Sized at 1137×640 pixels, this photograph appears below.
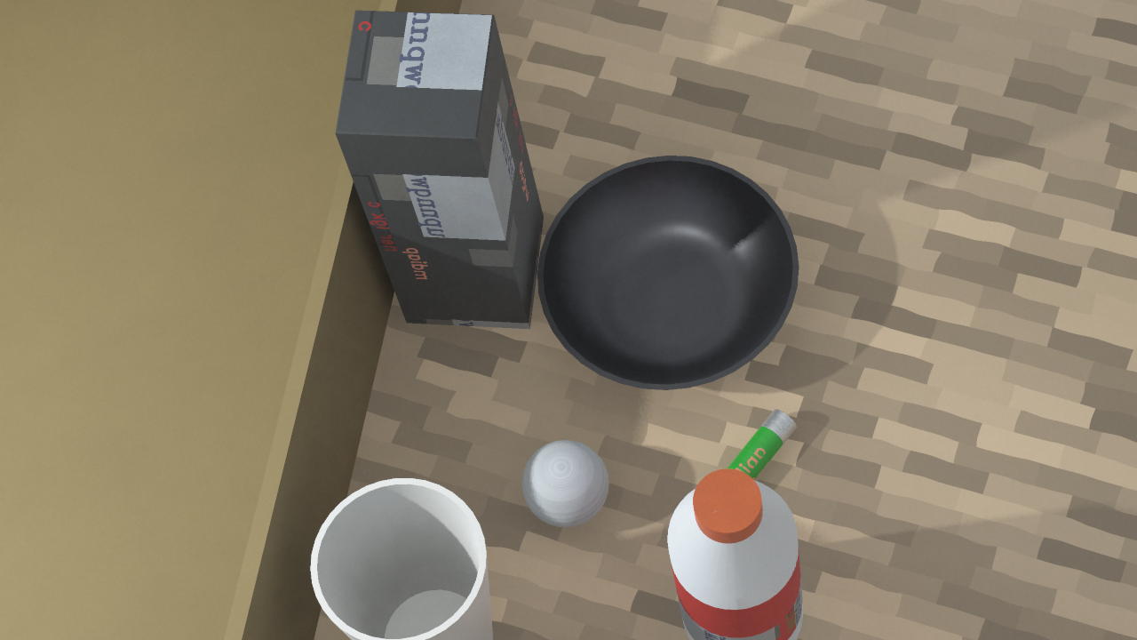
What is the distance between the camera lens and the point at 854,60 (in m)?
1.395

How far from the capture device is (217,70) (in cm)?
143.1

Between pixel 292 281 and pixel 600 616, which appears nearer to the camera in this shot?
pixel 600 616

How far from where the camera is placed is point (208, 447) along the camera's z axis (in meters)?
1.333

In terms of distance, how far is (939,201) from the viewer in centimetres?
135.3

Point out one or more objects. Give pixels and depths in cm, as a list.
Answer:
- cup [403, 564]: 125.8 cm
- ball [565, 484]: 126.3 cm

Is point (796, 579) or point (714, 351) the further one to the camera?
point (714, 351)

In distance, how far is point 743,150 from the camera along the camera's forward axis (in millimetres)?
1378

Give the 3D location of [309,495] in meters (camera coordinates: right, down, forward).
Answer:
(-0.123, 0.084, 1.246)

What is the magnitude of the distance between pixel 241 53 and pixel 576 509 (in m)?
0.344

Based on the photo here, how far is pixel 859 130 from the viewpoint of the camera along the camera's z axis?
137.6 centimetres

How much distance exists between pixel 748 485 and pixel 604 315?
22.3cm

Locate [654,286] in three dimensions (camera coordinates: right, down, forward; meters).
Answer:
(0.044, -0.017, 1.345)

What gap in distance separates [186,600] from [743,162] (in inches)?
14.45

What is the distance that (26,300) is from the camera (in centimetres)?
138.2

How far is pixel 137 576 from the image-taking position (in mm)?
1307

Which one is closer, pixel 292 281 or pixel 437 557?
pixel 437 557

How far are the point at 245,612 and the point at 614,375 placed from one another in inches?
9.18
